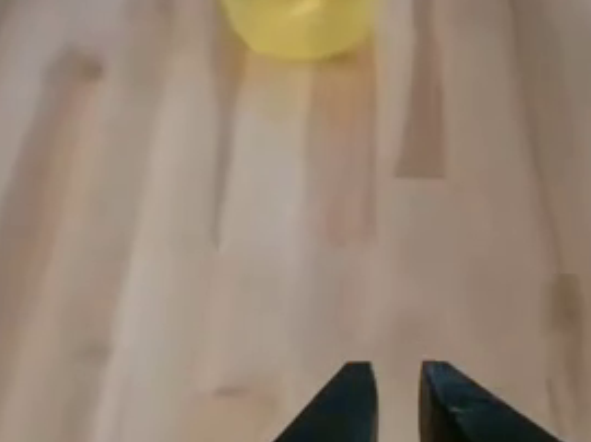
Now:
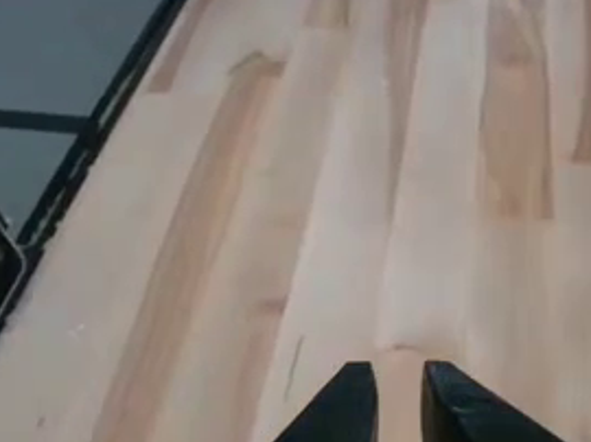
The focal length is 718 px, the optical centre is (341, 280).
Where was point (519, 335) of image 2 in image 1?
hidden
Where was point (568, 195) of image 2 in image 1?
[389, 214]
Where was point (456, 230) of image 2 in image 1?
[280, 258]
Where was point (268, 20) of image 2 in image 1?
[84, 10]
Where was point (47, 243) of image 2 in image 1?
out of view
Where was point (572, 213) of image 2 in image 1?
[393, 233]
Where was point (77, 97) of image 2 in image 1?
out of view
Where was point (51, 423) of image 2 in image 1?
out of view
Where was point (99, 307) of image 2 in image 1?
out of view
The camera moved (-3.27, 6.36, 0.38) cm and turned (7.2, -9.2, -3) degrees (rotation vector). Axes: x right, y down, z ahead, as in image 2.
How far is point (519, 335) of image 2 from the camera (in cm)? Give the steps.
In image 1: hidden, so can't triangulate
Depth ≈ 34.1 cm
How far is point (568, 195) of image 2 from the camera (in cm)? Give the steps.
In image 1: (389, 214)
Lens distortion: small
With the camera's turn undone = (389, 214) rotated by (-7.2, 9.2, 3) degrees = (508, 310)
Parallax in y = 310 − 195 = 115 px
Pixels from centre = 310 − 280 = 30 px
Depth = (focal length × move down − pixels from centre × move ahead) / parallax = (718 × 6.36 − 30 × 0.38) / 115 = (4566.48 − 11.4) / 115 = 4555.08 / 115 = 39.6 cm
